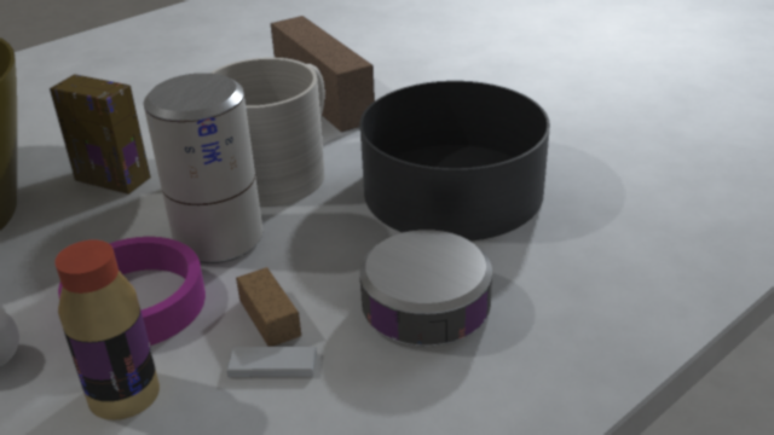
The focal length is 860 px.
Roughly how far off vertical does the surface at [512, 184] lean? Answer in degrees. 0 deg
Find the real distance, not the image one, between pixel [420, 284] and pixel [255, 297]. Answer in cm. 11 cm
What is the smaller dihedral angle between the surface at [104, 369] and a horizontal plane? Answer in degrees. 90 deg
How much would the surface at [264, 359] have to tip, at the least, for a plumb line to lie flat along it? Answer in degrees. 90 deg
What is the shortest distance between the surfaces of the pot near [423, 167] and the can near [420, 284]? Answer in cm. 3 cm
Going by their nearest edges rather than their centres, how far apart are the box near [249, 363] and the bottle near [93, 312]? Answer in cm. 4 cm
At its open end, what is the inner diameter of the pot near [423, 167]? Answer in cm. 14 cm
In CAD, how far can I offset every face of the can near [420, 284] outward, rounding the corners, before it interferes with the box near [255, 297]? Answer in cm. 4 cm
